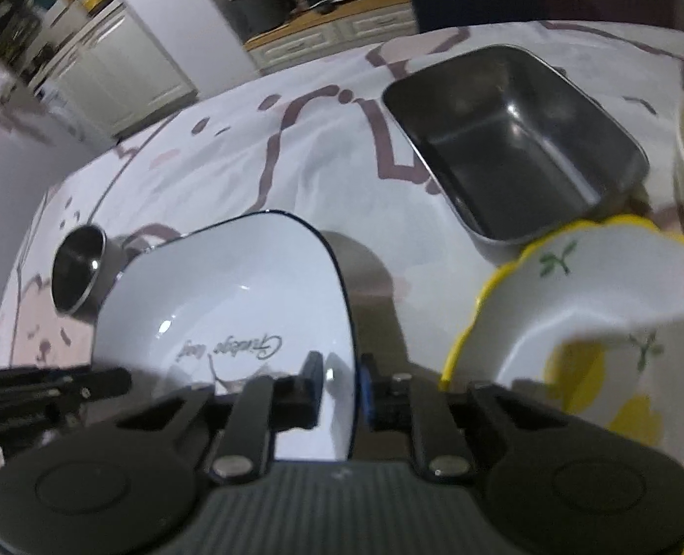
### how far the spot at 316,68 from the spot at 233,53
Give it in millimetres. Answer in JSON.
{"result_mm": 1767}

### how far the spot at 115,39 from the spot at 404,426
Give it in millimetres. Answer in JSON.
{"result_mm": 2413}

### how far the spot at 539,461 from the spot at 505,492
Give it in millimetres. Answer in JSON.
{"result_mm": 12}

